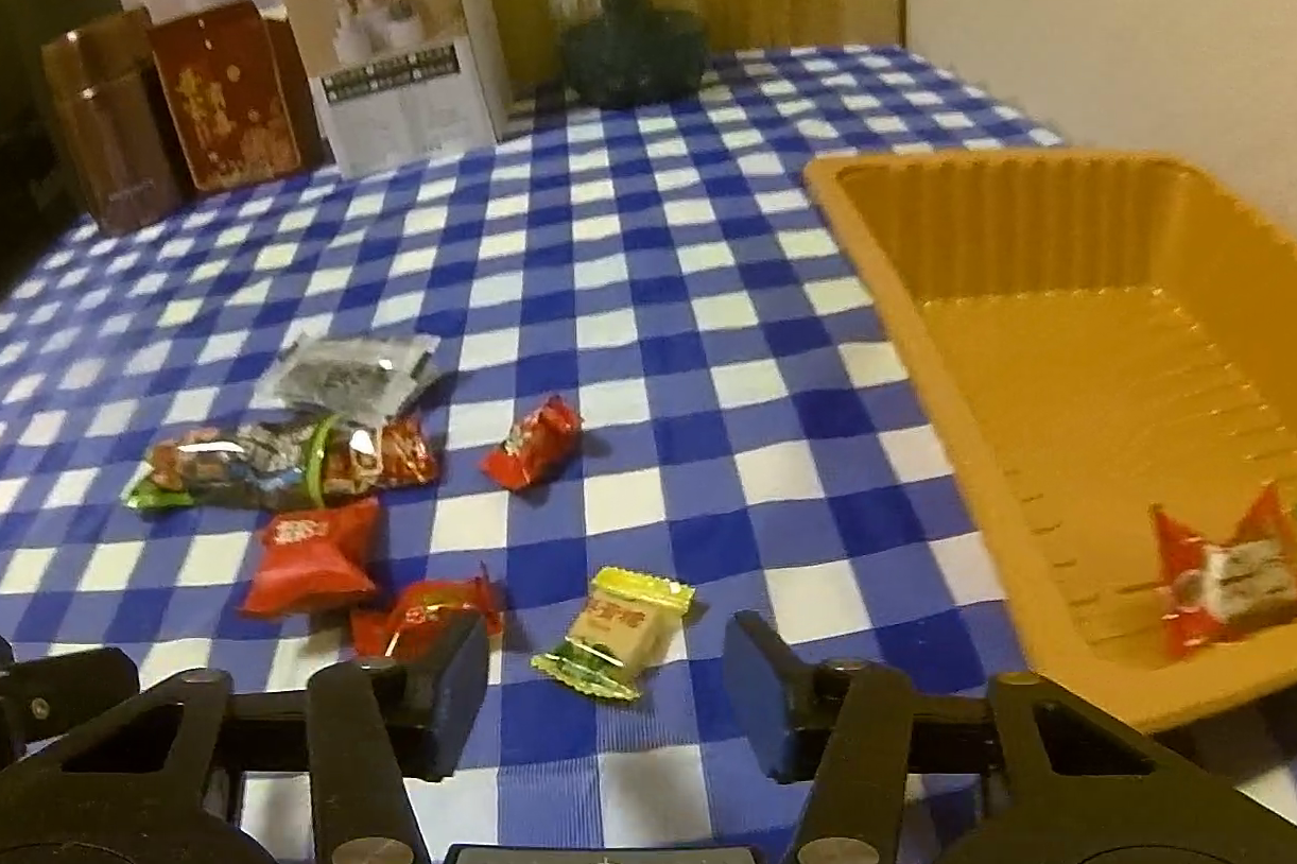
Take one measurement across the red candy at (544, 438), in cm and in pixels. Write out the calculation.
Actual size ≈ 3.8 cm
Edge pixels: (499, 483), (573, 410)
Size in pixels = √((573 - 499)² + (483 - 410)²) = 104 px
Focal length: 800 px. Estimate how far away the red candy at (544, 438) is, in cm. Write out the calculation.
Distance from the camera = focal length · actual size / size in pixels = 800 · 3.8 / 104 = 29.2 cm
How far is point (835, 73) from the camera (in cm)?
62.1
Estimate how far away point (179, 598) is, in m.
0.271
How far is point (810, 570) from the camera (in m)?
0.239
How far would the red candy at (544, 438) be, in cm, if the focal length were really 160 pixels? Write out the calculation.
Distance from the camera = focal length · actual size / size in pixels = 160 · 3.8 / 104 = 5.8 cm
